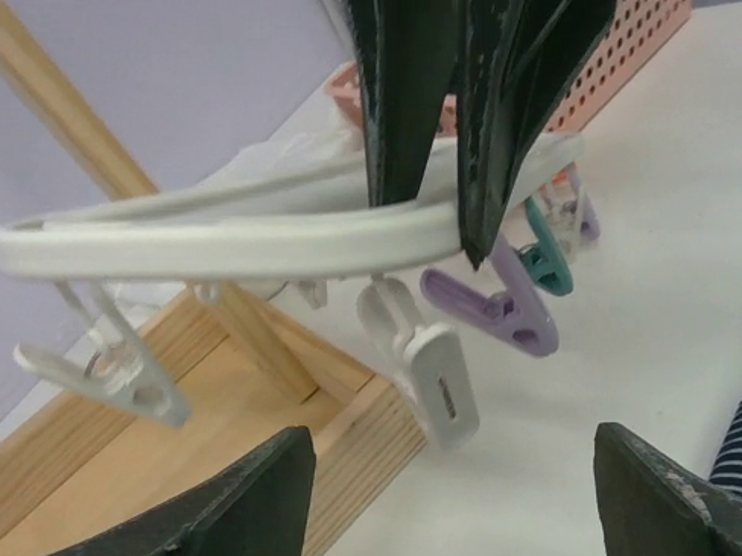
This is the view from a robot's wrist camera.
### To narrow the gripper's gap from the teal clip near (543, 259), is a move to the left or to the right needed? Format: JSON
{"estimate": "right"}

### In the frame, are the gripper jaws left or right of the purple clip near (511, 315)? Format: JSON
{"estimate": "left"}

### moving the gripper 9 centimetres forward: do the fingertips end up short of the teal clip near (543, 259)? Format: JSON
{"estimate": true}

